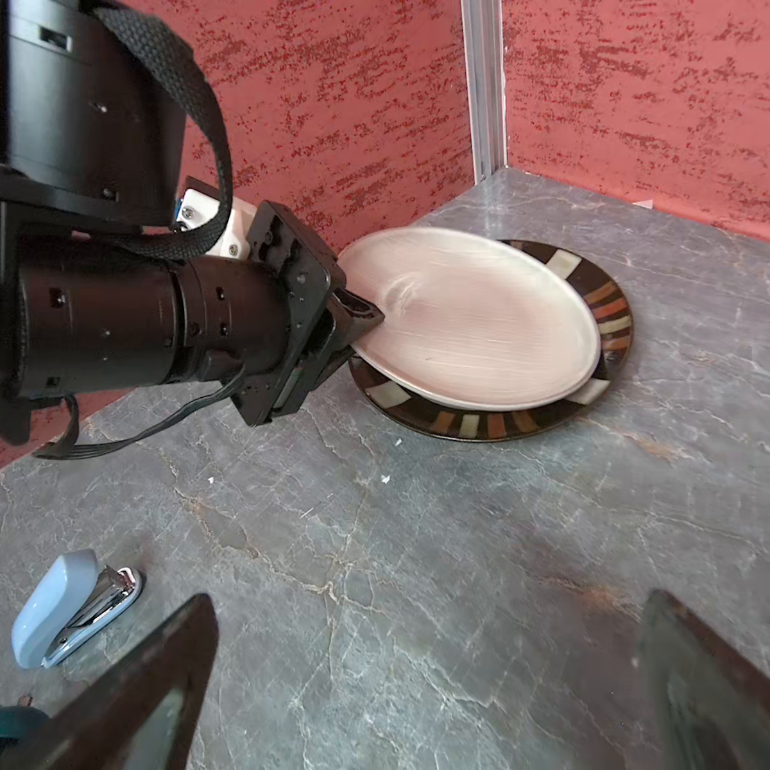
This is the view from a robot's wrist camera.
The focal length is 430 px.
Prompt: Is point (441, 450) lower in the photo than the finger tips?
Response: No.

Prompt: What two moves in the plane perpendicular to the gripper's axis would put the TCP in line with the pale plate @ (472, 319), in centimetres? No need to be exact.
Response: The gripper should go 5 centimetres right and 3 centimetres down.

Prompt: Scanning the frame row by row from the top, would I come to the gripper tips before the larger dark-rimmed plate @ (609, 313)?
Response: No.

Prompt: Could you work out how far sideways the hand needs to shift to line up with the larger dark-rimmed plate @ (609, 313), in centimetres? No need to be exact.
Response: Estimate: 15 centimetres right.

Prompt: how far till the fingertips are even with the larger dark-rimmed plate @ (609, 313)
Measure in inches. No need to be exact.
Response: The larger dark-rimmed plate @ (609, 313): 10 inches.

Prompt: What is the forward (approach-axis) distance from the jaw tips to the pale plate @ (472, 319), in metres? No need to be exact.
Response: It's 0.27 metres.

